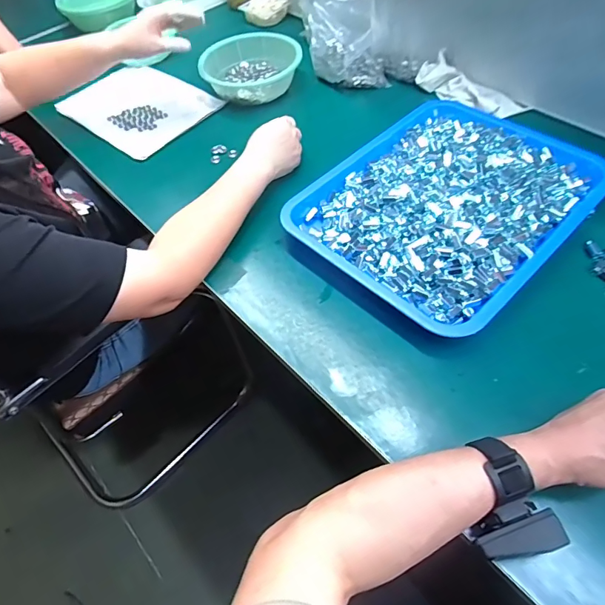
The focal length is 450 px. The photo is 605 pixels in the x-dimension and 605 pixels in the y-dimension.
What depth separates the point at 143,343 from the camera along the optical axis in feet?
2.69

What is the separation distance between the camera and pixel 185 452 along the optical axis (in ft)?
3.90

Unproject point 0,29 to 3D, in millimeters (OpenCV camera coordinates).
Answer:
(-626, -564, 883)

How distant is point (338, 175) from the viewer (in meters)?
0.67

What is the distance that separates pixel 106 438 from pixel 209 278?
772 millimetres

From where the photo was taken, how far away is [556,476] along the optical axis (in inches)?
15.43

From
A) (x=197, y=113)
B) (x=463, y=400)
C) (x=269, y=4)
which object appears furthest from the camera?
(x=269, y=4)

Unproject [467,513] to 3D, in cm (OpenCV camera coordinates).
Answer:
(13.3, 17.1, 37.5)

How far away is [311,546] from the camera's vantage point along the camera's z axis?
1.076 feet

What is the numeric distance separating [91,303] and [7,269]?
3.94 inches

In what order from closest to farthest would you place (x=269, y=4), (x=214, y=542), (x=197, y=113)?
(x=197, y=113), (x=269, y=4), (x=214, y=542)

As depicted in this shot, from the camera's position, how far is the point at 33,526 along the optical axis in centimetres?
107.1

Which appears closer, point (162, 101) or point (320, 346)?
point (320, 346)

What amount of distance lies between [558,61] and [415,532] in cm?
93.6

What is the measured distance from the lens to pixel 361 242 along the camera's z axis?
57.6cm

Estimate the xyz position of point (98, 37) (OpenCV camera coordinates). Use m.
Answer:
(-0.327, -0.424, 0.691)

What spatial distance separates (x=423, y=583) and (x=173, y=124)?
0.79 metres

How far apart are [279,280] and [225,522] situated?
785mm

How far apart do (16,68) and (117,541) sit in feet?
3.43

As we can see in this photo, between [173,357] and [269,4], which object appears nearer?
[269,4]

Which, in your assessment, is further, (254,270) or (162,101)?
(162,101)

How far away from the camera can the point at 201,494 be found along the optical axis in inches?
44.84

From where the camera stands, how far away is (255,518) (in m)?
1.12
